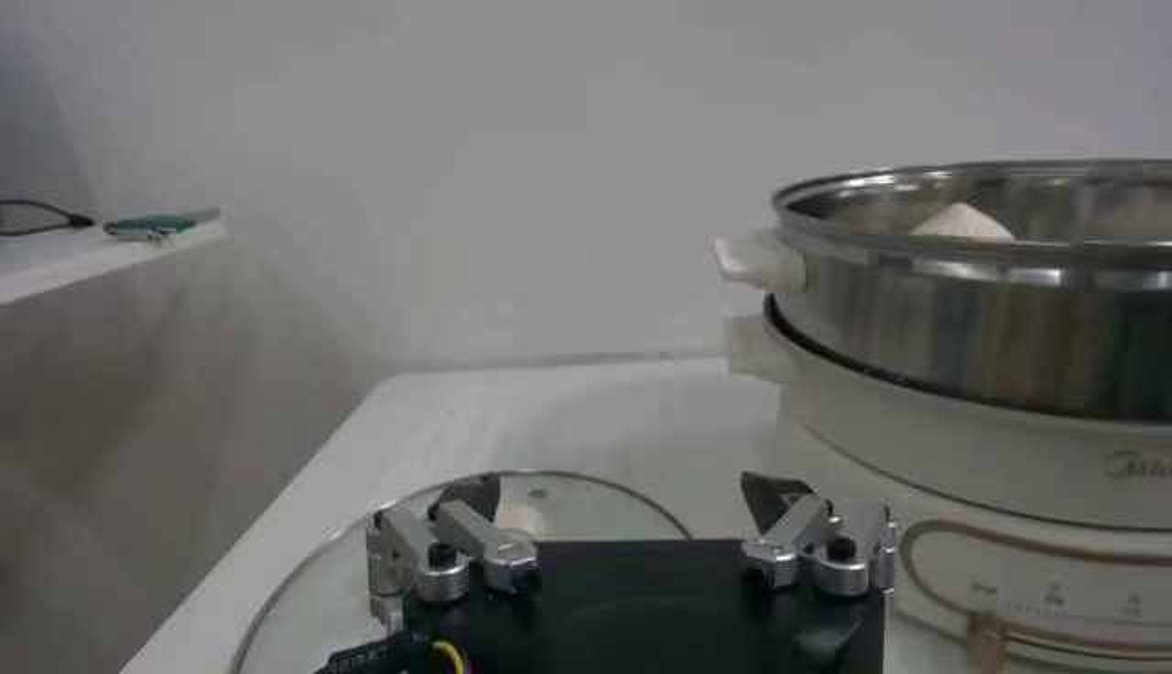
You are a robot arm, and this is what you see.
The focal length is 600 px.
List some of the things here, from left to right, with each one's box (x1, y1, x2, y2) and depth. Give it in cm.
stainless steel steamer pot: [716, 159, 1172, 423]; 23.2 cm
white electric cooker: [727, 302, 1172, 672]; 26.4 cm

